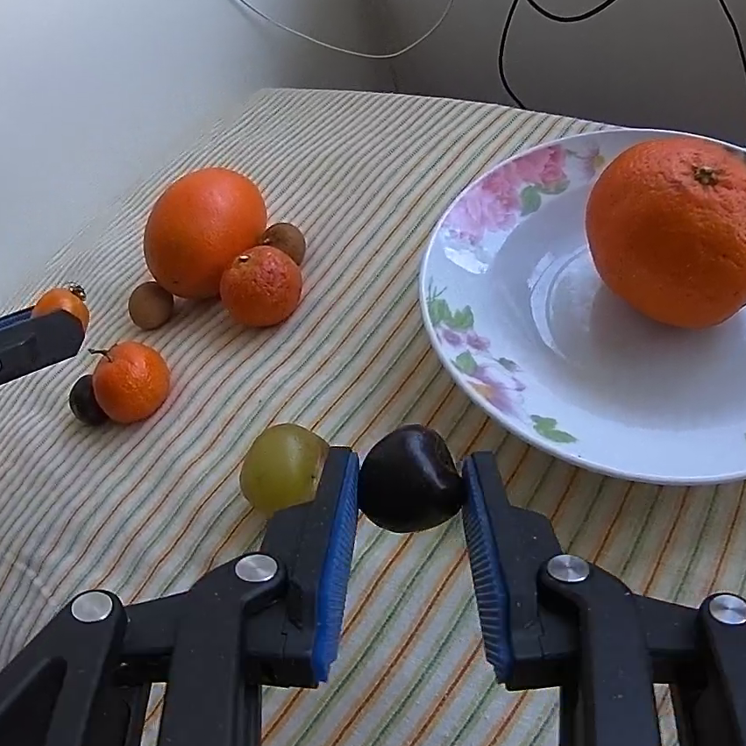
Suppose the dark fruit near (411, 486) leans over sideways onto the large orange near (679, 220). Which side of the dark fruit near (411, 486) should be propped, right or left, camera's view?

right

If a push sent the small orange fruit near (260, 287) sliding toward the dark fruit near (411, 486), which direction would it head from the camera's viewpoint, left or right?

right

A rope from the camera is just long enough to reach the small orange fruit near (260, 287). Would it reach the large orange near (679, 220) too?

yes

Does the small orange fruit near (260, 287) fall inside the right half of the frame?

no

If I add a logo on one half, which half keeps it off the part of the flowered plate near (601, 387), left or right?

left

